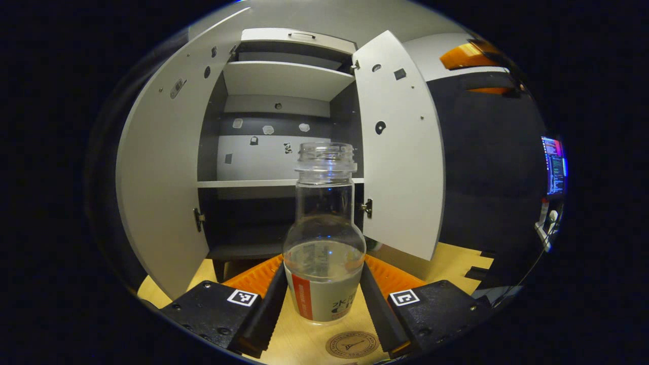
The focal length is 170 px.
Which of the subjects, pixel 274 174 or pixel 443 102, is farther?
pixel 443 102

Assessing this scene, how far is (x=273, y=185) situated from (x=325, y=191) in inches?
11.68

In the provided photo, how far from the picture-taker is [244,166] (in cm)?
57.7

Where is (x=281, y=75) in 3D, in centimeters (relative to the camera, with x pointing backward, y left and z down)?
(-45.0, 15.7, -45.9)

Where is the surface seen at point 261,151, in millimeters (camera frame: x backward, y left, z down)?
(-602, 248, -152)

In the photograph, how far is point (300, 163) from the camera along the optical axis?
10.0 centimetres

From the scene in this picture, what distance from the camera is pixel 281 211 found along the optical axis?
60.5cm

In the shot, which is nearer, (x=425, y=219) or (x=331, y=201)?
(x=331, y=201)

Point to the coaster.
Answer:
[352,344]

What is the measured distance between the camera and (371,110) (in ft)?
1.346

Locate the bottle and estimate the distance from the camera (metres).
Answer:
(324, 238), 0.097 metres

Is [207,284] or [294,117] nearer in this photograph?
[207,284]

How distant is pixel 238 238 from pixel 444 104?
5.098 feet

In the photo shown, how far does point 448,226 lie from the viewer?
30.93 inches

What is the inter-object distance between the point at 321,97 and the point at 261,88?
28.1cm

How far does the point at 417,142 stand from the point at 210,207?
0.558m

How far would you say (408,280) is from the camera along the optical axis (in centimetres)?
8.5

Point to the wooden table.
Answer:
[456,258]

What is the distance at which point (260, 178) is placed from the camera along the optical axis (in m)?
0.606

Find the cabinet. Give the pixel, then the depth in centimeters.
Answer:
(284, 81), 49.7 centimeters

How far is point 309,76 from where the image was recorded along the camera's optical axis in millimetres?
476
